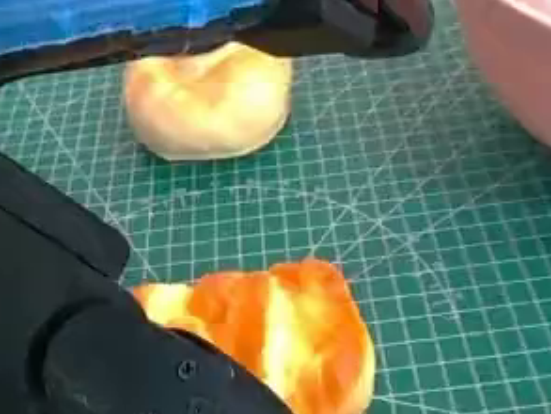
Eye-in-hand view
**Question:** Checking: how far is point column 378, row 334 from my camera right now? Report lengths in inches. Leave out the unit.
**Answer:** 10.4

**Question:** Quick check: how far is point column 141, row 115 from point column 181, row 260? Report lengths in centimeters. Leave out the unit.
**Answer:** 7.0

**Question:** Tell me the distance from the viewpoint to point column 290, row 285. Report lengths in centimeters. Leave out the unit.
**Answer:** 23.3

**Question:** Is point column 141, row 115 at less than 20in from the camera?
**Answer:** Yep.

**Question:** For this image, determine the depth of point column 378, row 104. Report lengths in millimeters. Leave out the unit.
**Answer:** 349

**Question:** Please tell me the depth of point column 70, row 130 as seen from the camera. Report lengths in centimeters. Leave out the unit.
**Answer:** 36.1

